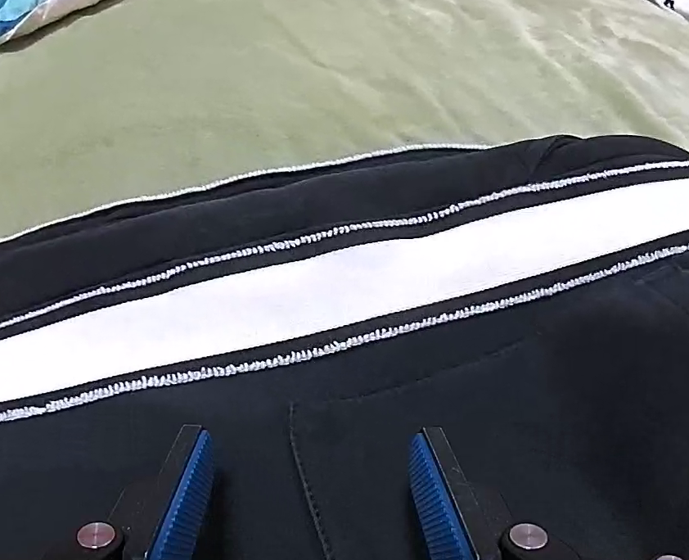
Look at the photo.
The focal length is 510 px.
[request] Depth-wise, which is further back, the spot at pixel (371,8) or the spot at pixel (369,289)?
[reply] the spot at pixel (371,8)
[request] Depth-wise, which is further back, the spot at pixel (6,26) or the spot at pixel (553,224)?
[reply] the spot at pixel (6,26)
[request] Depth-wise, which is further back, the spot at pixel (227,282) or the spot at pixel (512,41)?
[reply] the spot at pixel (512,41)
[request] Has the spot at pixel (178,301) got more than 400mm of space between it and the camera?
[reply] nope
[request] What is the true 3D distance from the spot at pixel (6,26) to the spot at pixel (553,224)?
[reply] about 519mm
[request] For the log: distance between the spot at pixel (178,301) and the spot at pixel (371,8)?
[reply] about 388mm
